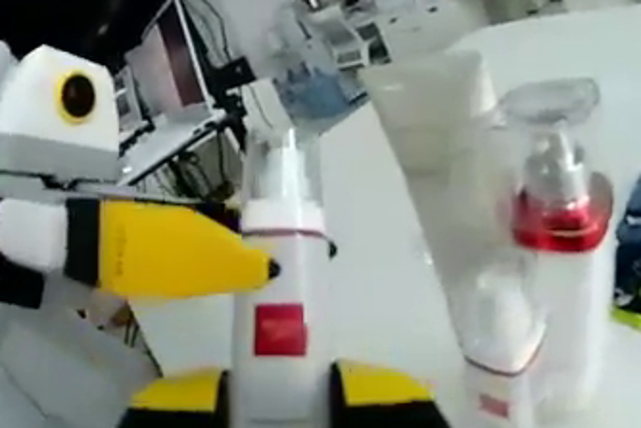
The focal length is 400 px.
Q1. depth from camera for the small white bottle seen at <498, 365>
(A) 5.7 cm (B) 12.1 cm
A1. (B) 12.1 cm

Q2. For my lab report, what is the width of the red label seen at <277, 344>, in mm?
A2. 15 mm

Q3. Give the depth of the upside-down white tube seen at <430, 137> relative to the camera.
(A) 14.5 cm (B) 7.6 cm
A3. (A) 14.5 cm

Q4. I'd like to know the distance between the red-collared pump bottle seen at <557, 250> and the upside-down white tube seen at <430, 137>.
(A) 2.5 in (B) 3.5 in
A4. (A) 2.5 in

